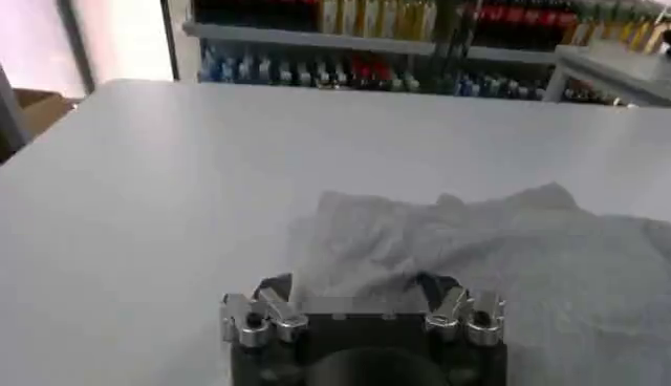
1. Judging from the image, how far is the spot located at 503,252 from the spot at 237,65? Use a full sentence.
The actual distance between the spot located at 503,252 and the spot at 237,65 is close to 126.5 cm.
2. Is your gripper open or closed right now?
Your gripper is open, with its two fingers spread wide apart.
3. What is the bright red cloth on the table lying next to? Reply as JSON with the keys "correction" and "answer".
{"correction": "The cloth on the table is grey, not bright red.", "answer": "It is lying next to your gripper."}
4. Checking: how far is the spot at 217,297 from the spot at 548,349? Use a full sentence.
In the real scene, the spot at 217,297 and the spot at 548,349 are separated by 21.1 cm, point to point.
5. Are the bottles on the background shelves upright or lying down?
Standing upright
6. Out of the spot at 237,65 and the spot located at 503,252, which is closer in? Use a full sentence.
Of the spot located at 503,252 and the spot at 237,65, the one nearer the lens is the spot located at 503,252.
